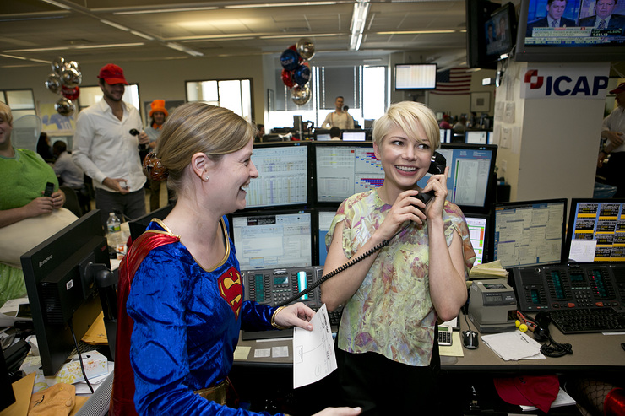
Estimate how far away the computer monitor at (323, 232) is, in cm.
204.9
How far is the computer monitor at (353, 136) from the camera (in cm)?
606.2
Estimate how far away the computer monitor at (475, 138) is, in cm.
602.0
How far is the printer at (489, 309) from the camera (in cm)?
177.2
